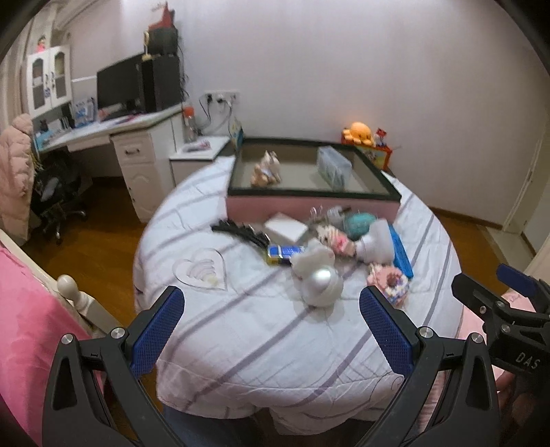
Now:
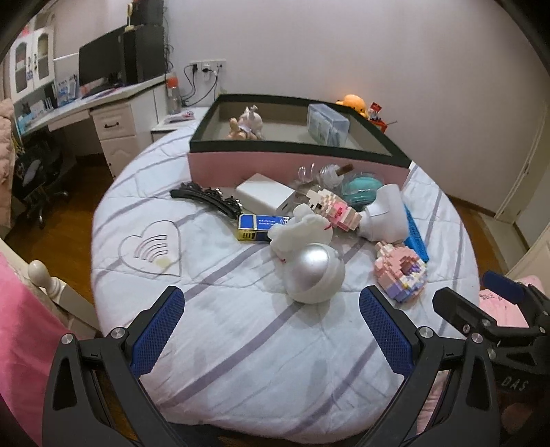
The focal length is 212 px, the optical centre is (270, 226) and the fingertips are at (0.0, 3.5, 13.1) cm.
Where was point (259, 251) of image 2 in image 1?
[283, 271]
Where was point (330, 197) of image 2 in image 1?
[334, 232]
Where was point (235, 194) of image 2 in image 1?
[264, 230]
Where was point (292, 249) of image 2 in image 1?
[306, 270]
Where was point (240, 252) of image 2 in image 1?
[270, 272]
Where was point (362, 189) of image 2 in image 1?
[359, 223]
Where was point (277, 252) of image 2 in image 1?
[296, 272]
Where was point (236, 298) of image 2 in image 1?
[268, 304]
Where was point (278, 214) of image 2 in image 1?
[297, 245]
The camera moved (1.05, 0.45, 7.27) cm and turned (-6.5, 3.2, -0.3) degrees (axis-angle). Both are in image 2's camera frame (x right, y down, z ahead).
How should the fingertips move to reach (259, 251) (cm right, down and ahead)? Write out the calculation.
Match in image 1: (283, 271)
Lens distortion: small
With the camera's turn undone = (283, 271) rotated by (6.5, -3.2, 0.3) degrees = (271, 246)
Parallax in x = 271 − 259 = 12 px
Pixels from centre = 271 − 270 = 1 px
Depth = (focal length × move right − pixels from centre × move ahead) / parallax = (212 × 1.05 − 1 × 7.27) / 12 = (222.6 − 7.27) / 12 = 215.33 / 12 = 17.9 cm
Right of the camera = (x − centre x) × depth / focal length = (259 − 270) × 17.9 / 212 = -0.9 cm
Down from the camera = (y − centre y) × depth / focal length = (251 − 226) × 17.9 / 212 = 2.1 cm
Offset = (right, down, depth) − fingertips = (-0.9, 2.1, 17.9) − (0.0, 3.5, 13.1) = (-0.9, -1.4, 4.8) cm
Is that point where the fingertips would close? no
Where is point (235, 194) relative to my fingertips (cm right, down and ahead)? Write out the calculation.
Match in image 1: (264, 230)
Lens distortion: small
With the camera's turn undone = (264, 230) rotated by (6.5, -3.2, 0.3) degrees = (252, 206)
Parallax in x = 252 − 235 = 17 px
Pixels from centre = 252 − 270 = -18 px
Depth = (focal length × move right − pixels from centre × move ahead) / parallax = (212 × 1.05 − (-18) × 7.27) / 17 = (222.6 − (-130.86)) / 17 = 353.46 / 17 = 20.8 cm
Right of the camera = (x − centre x) × depth / focal length = (235 − 270) × 20.8 / 212 = -3.4 cm
Down from the camera = (y − centre y) × depth / focal length = (194 − 226) × 20.8 / 212 = -3.1 cm
Offset = (right, down, depth) − fingertips = (-3.4, -3.1, 20.8) − (0.0, 3.5, 13.1) = (-3.4, -6.6, 7.7) cm
Is that point where the fingertips would close? no
